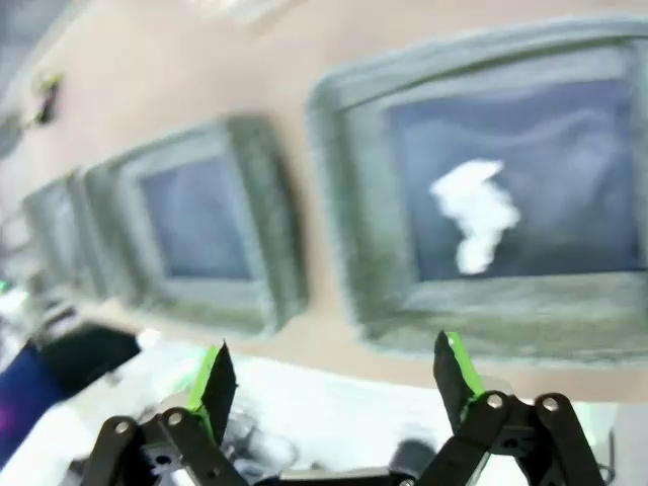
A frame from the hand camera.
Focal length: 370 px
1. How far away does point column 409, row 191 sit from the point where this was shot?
307 millimetres
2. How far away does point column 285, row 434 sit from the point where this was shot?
760 millimetres
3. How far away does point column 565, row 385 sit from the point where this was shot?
292 millimetres
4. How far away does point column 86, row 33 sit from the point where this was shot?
453 millimetres
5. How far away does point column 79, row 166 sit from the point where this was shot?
565 millimetres
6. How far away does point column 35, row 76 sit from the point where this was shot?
579 millimetres
